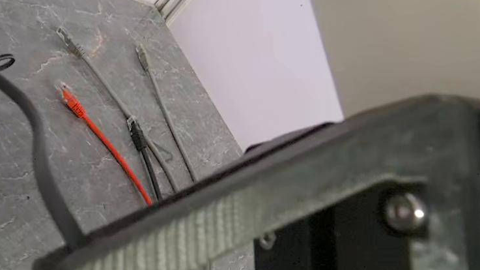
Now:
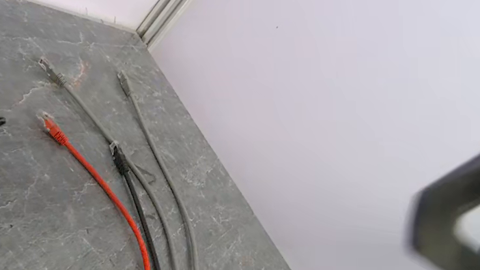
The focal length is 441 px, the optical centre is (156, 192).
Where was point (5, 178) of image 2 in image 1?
[22, 148]
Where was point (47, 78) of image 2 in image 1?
[65, 48]
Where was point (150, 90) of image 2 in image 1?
[167, 67]
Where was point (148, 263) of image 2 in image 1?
hidden
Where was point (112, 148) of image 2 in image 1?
[129, 123]
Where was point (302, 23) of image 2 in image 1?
hidden
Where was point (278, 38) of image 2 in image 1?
[302, 17]
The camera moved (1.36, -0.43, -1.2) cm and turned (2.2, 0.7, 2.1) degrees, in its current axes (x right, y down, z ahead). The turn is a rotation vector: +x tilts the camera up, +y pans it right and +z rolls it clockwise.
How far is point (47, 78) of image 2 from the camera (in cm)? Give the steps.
Same point in image 1: (65, 48)
Lens distortion: small, but non-square pixels can throw off triangulation
Depth by eye: about 55.3 cm
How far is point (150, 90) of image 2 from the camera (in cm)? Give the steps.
Same point in image 1: (167, 67)
Lens distortion: small, but non-square pixels can throw off triangulation
Depth by eye: about 73.1 cm
